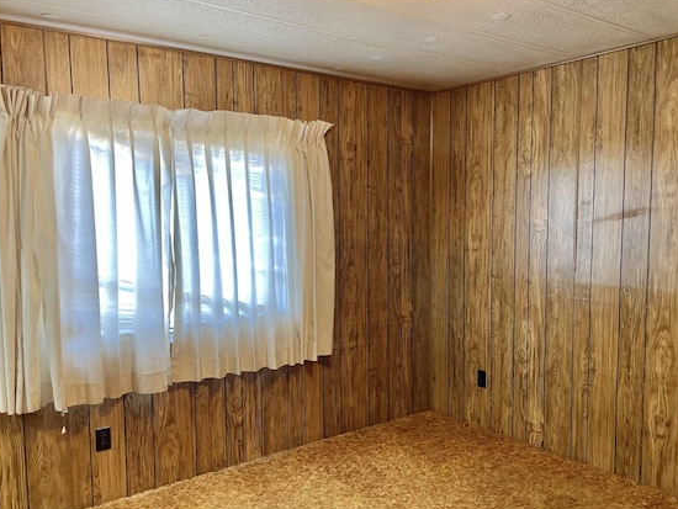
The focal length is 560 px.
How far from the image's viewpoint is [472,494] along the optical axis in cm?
289

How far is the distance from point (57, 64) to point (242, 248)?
125 centimetres

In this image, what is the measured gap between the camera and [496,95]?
3.66 meters

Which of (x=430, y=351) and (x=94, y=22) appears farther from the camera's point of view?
(x=430, y=351)

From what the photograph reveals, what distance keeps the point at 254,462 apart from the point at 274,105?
83.9 inches

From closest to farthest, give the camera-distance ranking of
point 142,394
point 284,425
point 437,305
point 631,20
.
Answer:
point 631,20 < point 142,394 < point 284,425 < point 437,305

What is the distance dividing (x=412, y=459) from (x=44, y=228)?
7.77ft

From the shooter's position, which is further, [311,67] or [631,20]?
[311,67]

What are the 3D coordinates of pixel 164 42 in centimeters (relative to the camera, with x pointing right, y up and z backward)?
(-89, 108, -291)

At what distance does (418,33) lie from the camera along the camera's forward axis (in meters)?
2.76

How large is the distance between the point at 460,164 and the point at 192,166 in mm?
1877

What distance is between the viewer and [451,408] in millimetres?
4077

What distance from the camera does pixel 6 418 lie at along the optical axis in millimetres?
2618

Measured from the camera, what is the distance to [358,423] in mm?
3852

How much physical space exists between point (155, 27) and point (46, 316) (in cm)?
143

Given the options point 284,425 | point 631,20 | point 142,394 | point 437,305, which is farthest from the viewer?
point 437,305

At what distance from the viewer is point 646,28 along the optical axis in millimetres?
2636

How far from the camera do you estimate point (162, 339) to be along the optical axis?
115 inches

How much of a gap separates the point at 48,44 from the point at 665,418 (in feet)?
11.7

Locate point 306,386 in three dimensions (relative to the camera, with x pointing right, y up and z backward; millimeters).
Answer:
(-209, -850, -3597)

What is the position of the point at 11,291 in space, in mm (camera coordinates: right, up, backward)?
(-1451, -165, -2531)

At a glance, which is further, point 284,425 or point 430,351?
point 430,351

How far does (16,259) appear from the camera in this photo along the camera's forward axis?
2546mm
